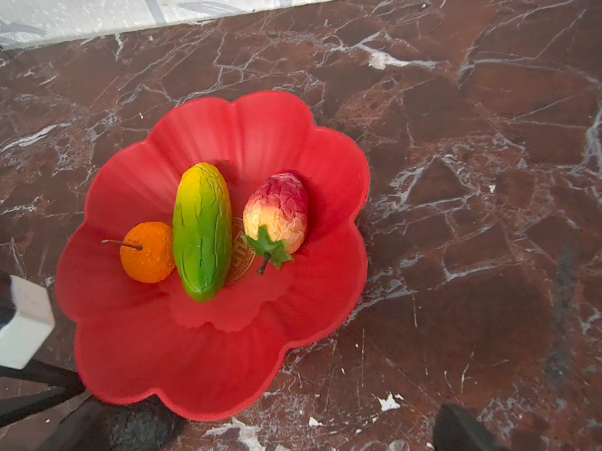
**Along the gripper's pointing direction, how far is the fingertip plane from the bowl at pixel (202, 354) (millimetres)?**
~137 mm

**find the forward offset of the yellow fruit at pixel (148, 265) from the fingertips along the tool axis
Answer in millimetres.**
~192 mm

**Checking alignment with the green fruit at pixel (202, 217): does the arm go left or right?**
Left

**How far does the hand have to reach forward to get level with the green fruit at pixel (202, 217) (millimetres)?**
~192 mm

